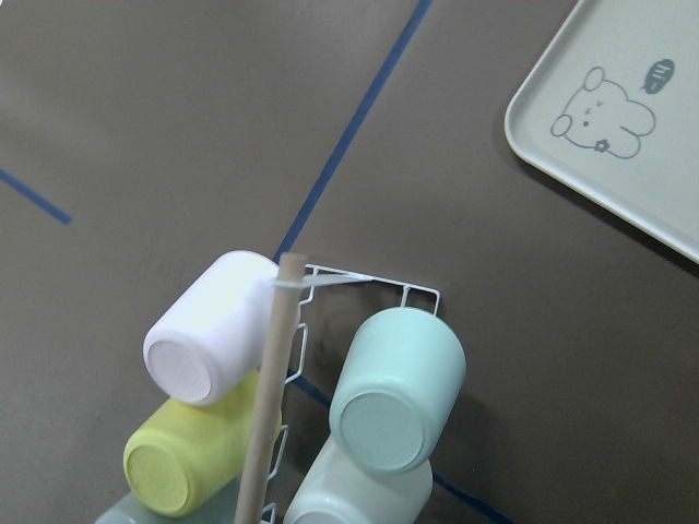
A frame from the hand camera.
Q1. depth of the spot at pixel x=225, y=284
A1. 32.7 cm

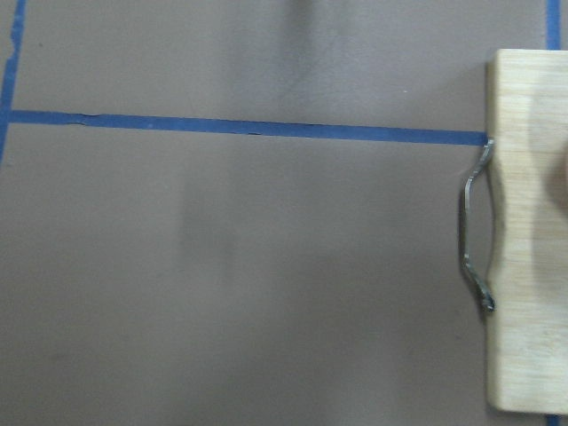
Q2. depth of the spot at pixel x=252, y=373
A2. 27.7 cm

